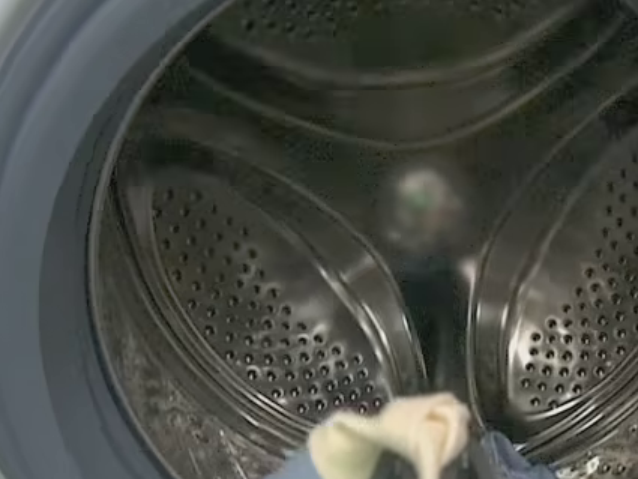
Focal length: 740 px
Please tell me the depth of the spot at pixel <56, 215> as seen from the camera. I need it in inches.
9.2 inches

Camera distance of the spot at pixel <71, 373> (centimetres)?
26.9 centimetres

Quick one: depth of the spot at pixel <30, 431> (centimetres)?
25.1 centimetres

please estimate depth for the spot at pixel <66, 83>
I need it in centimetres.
21.7 centimetres

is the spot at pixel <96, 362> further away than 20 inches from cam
Nope

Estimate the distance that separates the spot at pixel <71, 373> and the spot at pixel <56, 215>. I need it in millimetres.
65 millimetres

